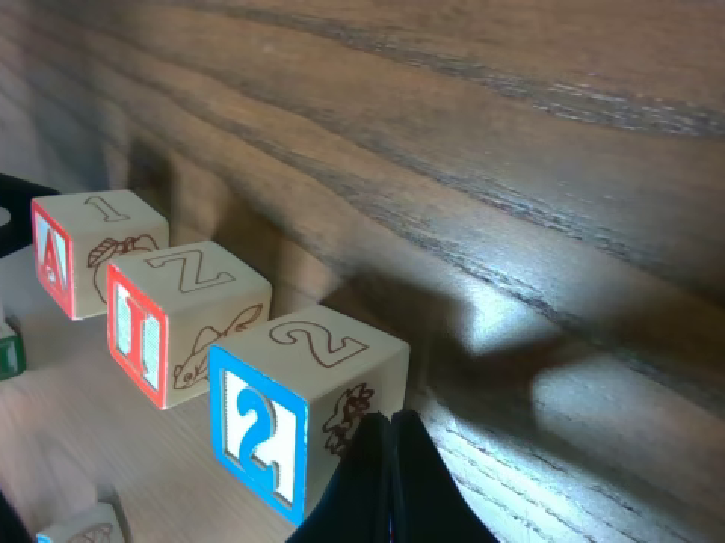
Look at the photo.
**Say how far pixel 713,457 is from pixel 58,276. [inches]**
6.7

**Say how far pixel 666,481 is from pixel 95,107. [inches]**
7.9

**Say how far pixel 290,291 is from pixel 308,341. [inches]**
1.2

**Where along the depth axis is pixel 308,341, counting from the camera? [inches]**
4.0

